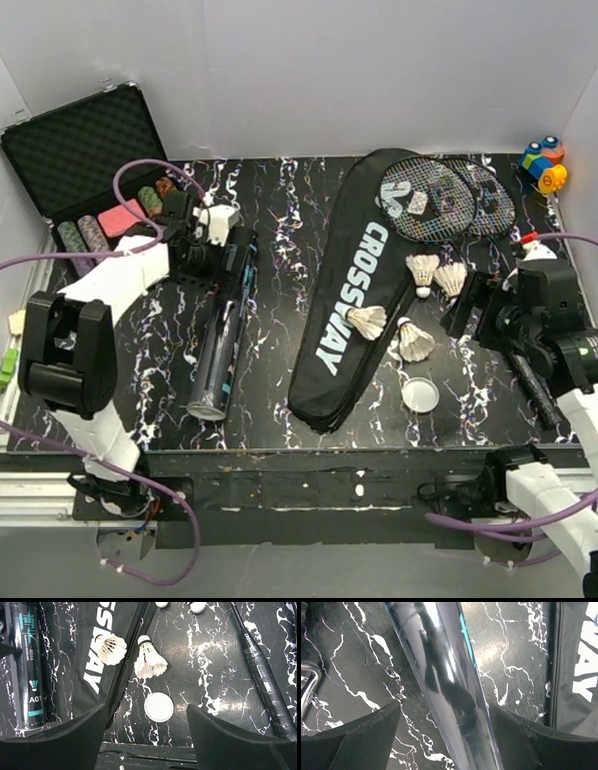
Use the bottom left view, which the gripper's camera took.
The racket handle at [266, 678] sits 21.8 cm from the gripper's fingertips.
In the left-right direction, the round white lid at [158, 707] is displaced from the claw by 2.4 cm to the right.
